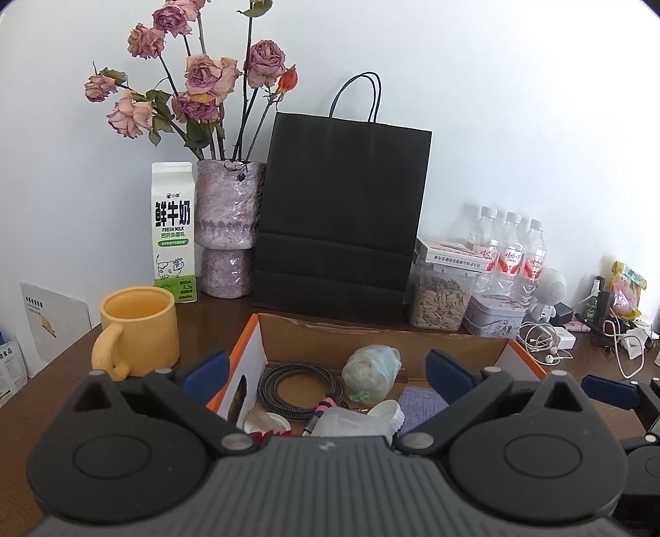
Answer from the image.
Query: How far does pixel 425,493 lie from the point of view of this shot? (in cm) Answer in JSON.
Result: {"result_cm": 4.3}
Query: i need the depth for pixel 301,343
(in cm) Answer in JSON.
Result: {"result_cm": 34.7}
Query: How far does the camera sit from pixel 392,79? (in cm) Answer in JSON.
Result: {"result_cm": 49.0}
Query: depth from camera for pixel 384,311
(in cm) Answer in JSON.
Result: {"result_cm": 50.5}
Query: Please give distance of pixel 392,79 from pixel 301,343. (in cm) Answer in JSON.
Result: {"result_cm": 49.6}
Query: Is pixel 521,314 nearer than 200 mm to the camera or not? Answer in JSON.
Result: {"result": false}
